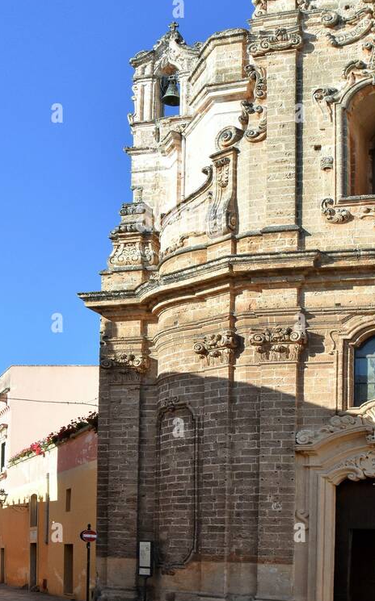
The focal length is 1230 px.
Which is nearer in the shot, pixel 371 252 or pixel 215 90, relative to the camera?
pixel 371 252

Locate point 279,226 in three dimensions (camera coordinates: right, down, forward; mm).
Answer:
(1718, -1393, 23086)

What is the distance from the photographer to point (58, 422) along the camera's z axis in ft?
143

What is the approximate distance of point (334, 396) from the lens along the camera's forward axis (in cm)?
2233

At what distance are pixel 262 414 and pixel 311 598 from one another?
3.35 meters

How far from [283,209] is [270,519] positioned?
5.74 metres

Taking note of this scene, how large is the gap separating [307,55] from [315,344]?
5744 millimetres

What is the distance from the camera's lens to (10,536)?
4419 centimetres

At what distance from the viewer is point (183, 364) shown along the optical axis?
968 inches

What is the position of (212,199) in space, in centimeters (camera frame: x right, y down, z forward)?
(51, -202, 2462)

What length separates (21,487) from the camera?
4194 centimetres

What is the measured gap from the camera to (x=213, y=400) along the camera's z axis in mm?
23461

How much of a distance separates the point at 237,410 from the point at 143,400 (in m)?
3.71

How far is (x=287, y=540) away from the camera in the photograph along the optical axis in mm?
22147

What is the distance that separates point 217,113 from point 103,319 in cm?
522

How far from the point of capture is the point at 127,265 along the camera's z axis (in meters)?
27.3

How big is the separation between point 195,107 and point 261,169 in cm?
477

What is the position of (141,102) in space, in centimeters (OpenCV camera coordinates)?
(-119, -509, 3153)

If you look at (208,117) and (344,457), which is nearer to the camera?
(344,457)

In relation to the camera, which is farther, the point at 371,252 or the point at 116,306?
the point at 116,306

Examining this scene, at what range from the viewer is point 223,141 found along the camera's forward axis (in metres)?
24.5
